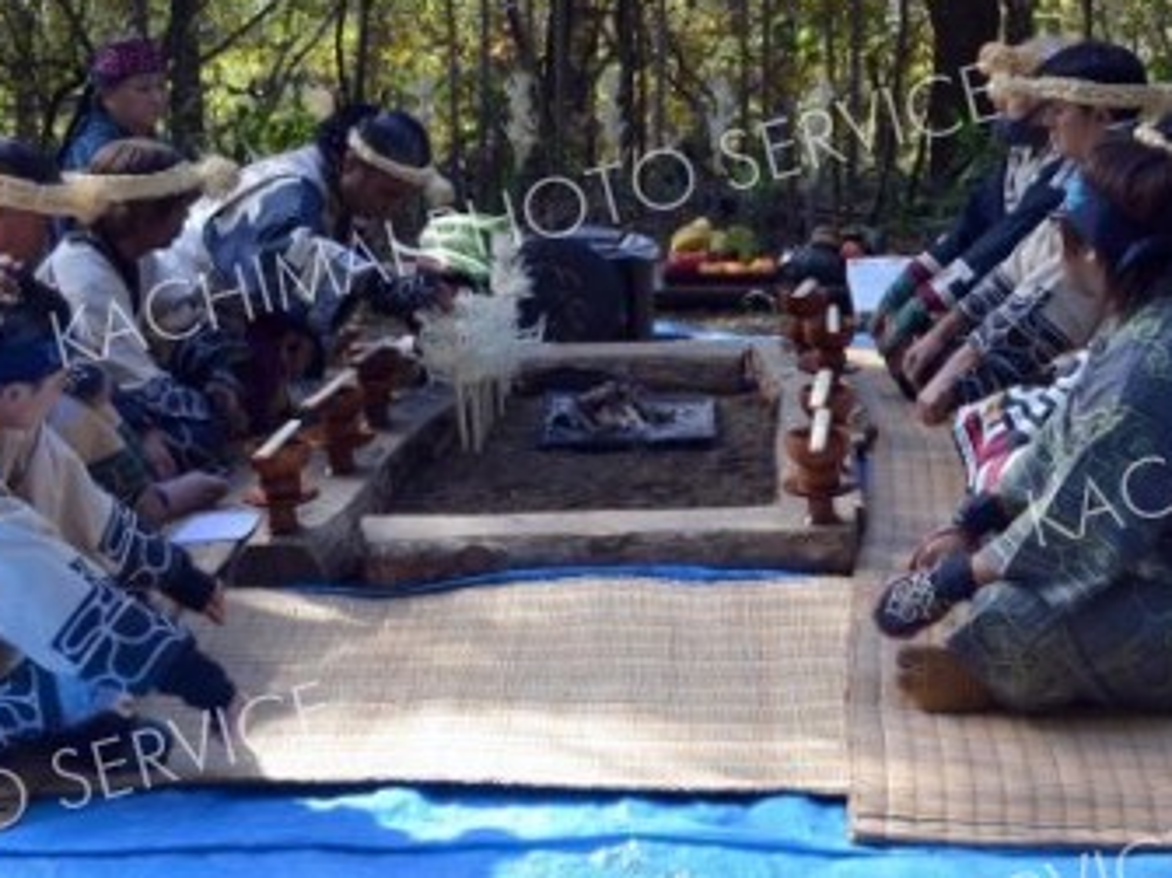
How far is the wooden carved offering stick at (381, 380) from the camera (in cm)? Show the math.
Opposite edges: (394, 344), (371, 428)
True span ~ 21.9 cm
Span in pixels = sqrt((394 - 371)**2 + (428 - 344)**2) = 87 px
Focal length ~ 2160 px
Distance = focal length * true span / span in pixels = 2160 * 21.9 / 87 = 543.7 cm
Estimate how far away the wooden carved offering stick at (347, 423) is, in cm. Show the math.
Opposite edges: (334, 379), (356, 471)
True span ~ 21.8 cm
Span in pixels = sqrt((356 - 334)**2 + (471 - 379)**2) = 95 px
Distance = focal length * true span / span in pixels = 2160 * 21.8 / 95 = 495.7 cm
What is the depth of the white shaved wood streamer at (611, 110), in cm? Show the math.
Opposite edges: (606, 65), (612, 157)
True span ~ 35.7 cm
Span in pixels = sqrt((612 - 606)**2 + (157 - 65)**2) = 92 px
Distance = focal length * true span / span in pixels = 2160 * 35.7 / 92 = 838.2 cm
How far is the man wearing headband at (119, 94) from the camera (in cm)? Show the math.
Opposite edges: (134, 34), (85, 169)
True span ~ 38.0 cm
Span in pixels = sqrt((134 - 85)**2 + (169 - 34)**2) = 144 px
Distance = focal length * true span / span in pixels = 2160 * 38.0 / 144 = 570.0 cm
